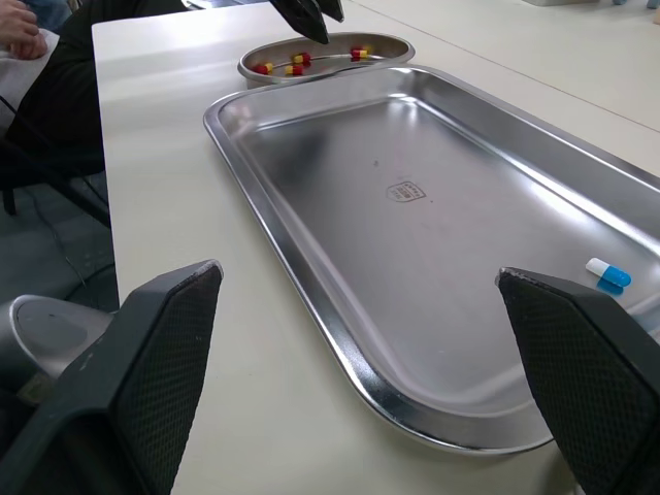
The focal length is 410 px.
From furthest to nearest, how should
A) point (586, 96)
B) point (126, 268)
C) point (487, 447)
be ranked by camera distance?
point (586, 96) > point (126, 268) > point (487, 447)

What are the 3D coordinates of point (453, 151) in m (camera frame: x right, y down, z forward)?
(0.091, -0.075, 0.302)

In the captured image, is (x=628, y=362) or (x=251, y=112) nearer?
(x=628, y=362)

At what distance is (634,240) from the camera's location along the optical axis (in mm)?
224

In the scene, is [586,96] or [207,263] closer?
[207,263]

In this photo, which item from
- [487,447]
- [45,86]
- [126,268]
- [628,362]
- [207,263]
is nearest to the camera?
[628,362]

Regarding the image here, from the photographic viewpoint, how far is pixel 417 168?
0.28 metres

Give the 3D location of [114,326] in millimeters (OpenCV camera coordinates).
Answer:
(-36, 12, 65)

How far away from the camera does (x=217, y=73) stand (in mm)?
431

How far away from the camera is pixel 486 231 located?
0.23 m

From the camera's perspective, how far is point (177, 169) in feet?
0.95

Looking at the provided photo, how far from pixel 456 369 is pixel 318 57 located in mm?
379

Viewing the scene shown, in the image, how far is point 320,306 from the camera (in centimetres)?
16.4

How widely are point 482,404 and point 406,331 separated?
0.04 metres

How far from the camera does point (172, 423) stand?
2.73 inches

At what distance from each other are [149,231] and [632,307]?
0.850ft

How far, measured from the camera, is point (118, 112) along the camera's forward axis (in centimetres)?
36.4

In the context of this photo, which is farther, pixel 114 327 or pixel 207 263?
pixel 207 263

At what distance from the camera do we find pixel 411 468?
5.49 inches

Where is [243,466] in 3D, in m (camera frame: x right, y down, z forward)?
(-0.031, 0.077, 0.142)

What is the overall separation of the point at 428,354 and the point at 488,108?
0.721 ft

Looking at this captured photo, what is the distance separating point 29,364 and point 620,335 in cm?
37.8
